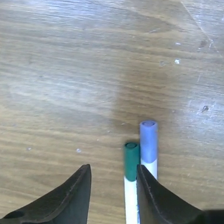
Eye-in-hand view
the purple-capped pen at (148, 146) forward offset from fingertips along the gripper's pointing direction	27mm.
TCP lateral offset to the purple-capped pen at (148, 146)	Right 26mm.
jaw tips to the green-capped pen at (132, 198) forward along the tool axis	11mm.
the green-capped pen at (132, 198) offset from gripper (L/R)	Right 14mm.
